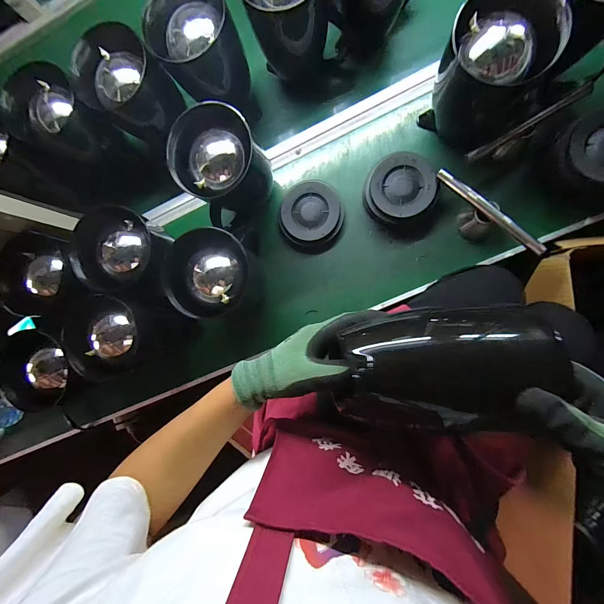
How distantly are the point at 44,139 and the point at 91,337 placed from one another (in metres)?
0.37

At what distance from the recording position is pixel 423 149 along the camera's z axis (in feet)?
1.81

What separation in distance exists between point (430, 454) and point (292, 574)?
11.48 inches

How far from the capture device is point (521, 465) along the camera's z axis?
475mm

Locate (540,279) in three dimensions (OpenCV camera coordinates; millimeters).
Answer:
(438, -42, 554)

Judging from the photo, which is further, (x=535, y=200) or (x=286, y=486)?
(x=535, y=200)

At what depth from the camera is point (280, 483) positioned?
0.24m

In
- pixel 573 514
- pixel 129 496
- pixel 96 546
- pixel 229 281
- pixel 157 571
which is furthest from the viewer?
pixel 573 514

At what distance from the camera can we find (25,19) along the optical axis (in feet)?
2.25

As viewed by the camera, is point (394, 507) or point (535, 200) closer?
point (394, 507)

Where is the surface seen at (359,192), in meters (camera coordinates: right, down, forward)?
(0.109, -0.207, 0.572)

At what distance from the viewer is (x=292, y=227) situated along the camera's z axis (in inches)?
22.47

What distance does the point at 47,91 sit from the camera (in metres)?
0.50

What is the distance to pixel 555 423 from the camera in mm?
233

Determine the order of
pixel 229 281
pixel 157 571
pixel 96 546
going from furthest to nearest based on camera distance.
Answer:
pixel 229 281 → pixel 96 546 → pixel 157 571

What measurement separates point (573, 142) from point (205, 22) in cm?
57.8

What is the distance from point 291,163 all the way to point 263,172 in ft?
0.36

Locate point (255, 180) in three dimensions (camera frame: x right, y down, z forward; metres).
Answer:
(-0.078, -0.205, 0.508)

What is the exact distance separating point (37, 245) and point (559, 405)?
71.2cm

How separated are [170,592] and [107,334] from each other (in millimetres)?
407

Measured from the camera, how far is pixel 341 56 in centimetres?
55.2

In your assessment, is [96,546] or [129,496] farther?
[129,496]

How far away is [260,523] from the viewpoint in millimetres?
204
